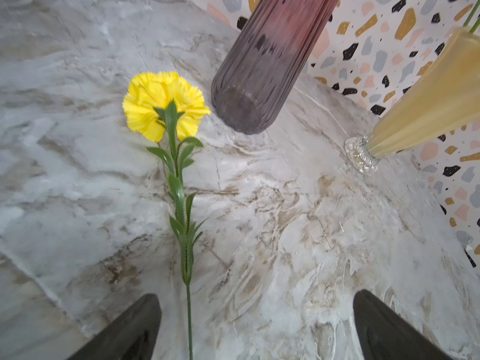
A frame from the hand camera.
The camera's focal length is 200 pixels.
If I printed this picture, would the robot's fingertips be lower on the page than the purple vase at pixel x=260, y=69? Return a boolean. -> true
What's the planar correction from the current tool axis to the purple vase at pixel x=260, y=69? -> 0.5 centimeters to the right; 9.6 centimeters up
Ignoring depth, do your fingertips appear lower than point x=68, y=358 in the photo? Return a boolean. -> false
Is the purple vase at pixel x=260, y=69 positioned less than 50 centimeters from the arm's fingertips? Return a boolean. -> true
